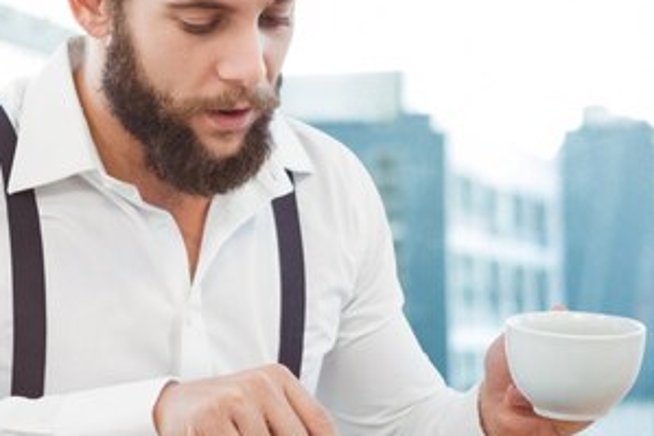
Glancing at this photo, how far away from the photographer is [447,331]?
158 inches

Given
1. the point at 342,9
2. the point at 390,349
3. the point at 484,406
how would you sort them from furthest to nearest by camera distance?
the point at 342,9, the point at 390,349, the point at 484,406

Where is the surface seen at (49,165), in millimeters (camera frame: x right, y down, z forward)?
(-279, -53, 1538)

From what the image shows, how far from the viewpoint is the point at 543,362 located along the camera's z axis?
43.2 inches

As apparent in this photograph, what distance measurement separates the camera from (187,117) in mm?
1511

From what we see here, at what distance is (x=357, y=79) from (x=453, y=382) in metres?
0.81

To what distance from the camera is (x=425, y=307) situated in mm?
3966

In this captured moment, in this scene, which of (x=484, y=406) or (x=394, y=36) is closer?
(x=484, y=406)

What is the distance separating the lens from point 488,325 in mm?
4159

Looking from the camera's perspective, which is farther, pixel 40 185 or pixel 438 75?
pixel 438 75

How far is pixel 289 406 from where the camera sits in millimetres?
1097

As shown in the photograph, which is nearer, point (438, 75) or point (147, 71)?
point (147, 71)

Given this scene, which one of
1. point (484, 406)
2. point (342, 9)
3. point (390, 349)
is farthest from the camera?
point (342, 9)

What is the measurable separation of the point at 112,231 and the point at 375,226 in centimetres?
36

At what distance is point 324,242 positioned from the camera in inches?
68.3

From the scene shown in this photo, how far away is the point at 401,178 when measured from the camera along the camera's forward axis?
156 inches

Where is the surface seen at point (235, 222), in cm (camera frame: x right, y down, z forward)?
(-10, 0, 163)

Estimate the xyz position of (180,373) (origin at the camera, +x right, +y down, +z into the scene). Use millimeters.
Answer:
(-151, 160, 1583)

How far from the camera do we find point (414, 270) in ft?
12.9

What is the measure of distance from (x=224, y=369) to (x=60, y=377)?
7.2 inches

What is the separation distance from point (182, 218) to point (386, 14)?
7.14ft

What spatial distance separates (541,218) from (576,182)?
146mm

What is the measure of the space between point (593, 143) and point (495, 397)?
263 cm
